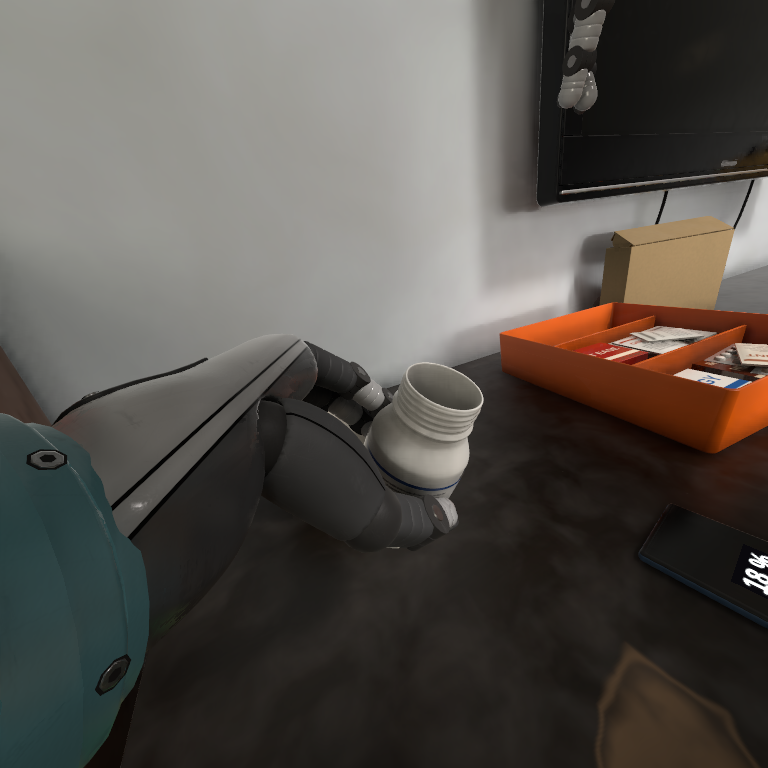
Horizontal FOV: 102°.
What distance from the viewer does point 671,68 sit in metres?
0.514

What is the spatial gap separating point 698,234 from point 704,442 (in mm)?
574

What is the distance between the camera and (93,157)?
1.157 ft

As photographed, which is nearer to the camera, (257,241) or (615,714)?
(615,714)

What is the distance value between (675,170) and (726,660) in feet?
2.579

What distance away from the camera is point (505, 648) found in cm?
19.2

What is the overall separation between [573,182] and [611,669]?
1.991 ft

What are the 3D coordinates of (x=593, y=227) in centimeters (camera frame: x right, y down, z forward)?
(47.9, -35.8, 70.8)

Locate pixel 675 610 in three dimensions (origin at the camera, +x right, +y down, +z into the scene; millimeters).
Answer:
(185, 144, 197)

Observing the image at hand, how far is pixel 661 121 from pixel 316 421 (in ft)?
2.702

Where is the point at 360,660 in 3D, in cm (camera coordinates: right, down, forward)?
(-1.5, 17.6, 19.7)

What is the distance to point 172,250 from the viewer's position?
40.7 centimetres

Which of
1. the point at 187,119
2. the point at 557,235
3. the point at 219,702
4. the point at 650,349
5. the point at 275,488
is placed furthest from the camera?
the point at 557,235

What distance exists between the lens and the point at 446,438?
13.2cm

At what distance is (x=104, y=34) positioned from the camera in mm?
330

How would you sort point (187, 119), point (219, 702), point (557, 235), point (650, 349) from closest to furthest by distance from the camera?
point (219, 702) → point (187, 119) → point (650, 349) → point (557, 235)

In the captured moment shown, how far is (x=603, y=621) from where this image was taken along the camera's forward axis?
0.646ft

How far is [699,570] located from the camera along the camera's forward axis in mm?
208

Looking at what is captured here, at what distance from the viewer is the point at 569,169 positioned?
48.5cm

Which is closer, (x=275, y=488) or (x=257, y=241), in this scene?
(x=275, y=488)

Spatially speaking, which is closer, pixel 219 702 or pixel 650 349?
pixel 219 702

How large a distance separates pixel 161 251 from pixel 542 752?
0.567m

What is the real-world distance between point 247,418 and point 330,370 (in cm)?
7.7
